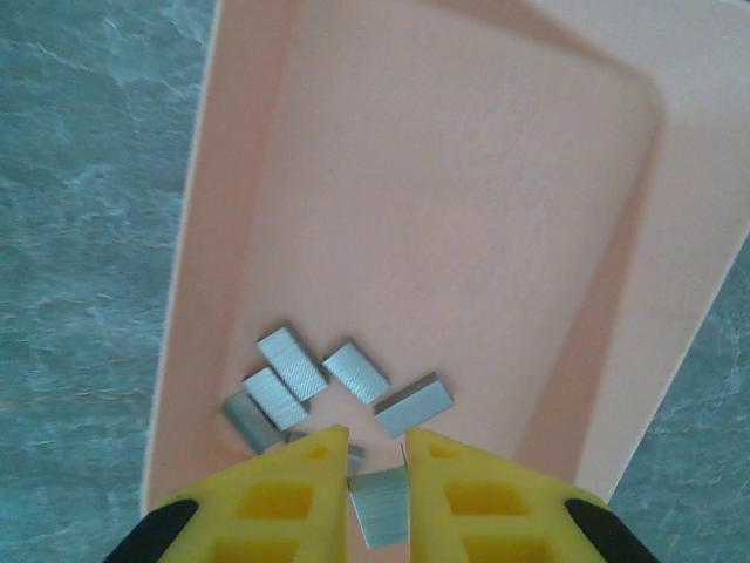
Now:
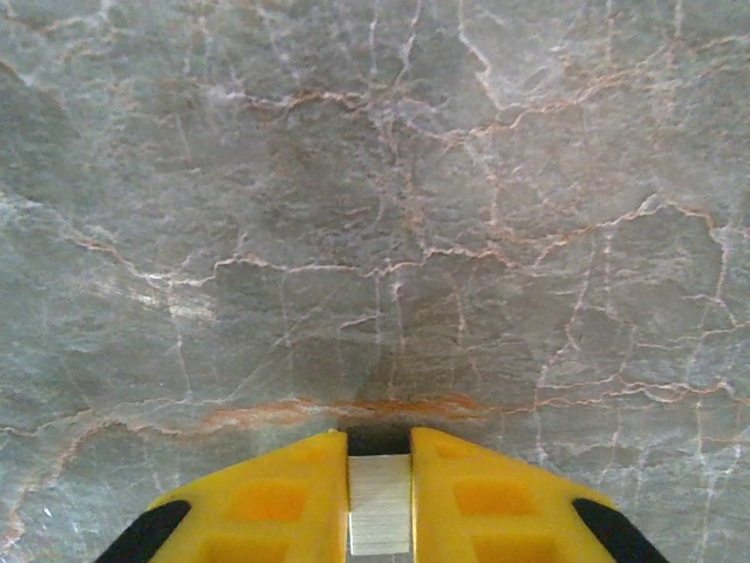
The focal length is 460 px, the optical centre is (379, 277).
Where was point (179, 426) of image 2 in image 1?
out of view
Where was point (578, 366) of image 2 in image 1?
[48, 379]
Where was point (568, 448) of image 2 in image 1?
[65, 426]
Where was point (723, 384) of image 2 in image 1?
[136, 389]
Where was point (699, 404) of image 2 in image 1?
[128, 400]
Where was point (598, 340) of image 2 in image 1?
[53, 365]
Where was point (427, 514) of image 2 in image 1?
on the gripper
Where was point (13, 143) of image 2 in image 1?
out of view
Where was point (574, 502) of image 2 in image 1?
on the gripper
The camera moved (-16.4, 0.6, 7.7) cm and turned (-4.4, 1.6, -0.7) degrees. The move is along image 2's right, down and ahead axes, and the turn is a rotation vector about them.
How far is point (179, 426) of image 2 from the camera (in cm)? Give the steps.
Same point in image 1: out of view, so can't triangulate
Depth ≈ 8.8 cm
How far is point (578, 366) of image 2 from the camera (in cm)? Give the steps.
Same point in image 1: (48, 379)
Lens distortion: small
With the camera's turn undone = (48, 379) rotated by (4.4, -1.6, 0.7) degrees = (32, 340)
Disparity in x = 32 − 578 = -546 px
Pixels from centre = 32 − 379 = -347 px
Depth = (focal length × move right − pixels from centre × move ahead) / disparity = (460 × (-16.4) − (-347) × 7.7) / (-546) = (-7544 − (-2671.9)) / (-546) = -4872.1 / (-546) = 8.9 cm
